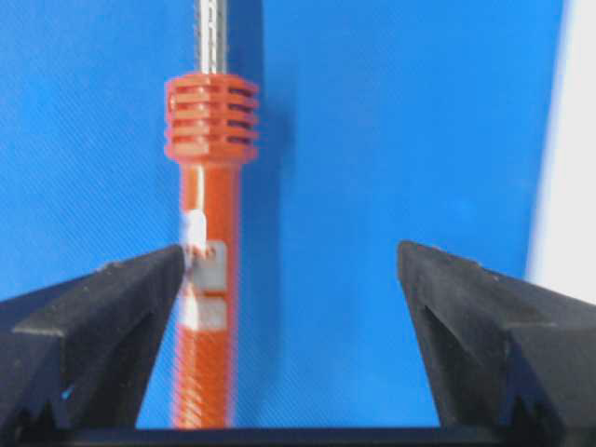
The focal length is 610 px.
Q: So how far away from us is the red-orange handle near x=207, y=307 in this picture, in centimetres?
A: roughly 15.9 cm
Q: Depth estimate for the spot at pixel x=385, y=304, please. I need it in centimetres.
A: roughly 19.1 cm
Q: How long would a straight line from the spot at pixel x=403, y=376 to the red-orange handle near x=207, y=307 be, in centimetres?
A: roughly 7.3 cm
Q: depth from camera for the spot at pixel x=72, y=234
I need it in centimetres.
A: roughly 18.3 cm
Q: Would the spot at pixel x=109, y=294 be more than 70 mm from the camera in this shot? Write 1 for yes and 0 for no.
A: 1
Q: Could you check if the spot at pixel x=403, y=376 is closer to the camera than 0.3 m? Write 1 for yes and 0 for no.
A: 1
